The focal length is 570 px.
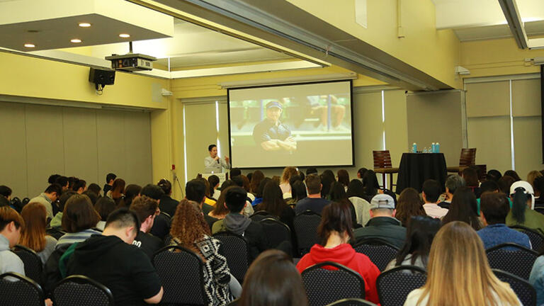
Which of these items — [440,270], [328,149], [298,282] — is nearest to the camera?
[298,282]

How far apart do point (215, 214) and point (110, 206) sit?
3.03 ft

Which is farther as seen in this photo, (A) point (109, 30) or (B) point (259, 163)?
(B) point (259, 163)

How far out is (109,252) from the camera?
9.53ft

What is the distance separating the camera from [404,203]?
168 inches

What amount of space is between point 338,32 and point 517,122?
7.59 metres

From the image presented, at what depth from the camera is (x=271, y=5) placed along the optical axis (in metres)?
5.01

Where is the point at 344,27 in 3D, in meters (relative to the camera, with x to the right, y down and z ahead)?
(0.78, -1.35, 6.13)

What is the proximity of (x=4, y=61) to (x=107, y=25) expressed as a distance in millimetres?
4375

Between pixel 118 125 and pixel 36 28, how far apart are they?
23.2 ft

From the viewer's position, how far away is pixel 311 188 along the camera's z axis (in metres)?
6.09

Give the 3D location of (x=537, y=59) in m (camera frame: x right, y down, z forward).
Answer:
(5.38, -1.89, 11.56)

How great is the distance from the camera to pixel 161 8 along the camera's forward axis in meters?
6.14

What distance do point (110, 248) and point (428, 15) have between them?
25.6 feet

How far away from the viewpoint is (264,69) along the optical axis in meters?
11.6

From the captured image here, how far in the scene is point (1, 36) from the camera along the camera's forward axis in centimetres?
677

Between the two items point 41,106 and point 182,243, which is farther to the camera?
point 41,106

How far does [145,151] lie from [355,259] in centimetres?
1193

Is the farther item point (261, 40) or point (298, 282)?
point (261, 40)

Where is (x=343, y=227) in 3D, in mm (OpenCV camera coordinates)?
(406, 422, 3221)

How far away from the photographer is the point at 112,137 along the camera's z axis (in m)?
13.2

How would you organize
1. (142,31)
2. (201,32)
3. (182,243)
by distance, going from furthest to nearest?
1. (201,32)
2. (142,31)
3. (182,243)

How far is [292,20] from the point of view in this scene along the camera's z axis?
18.6 ft
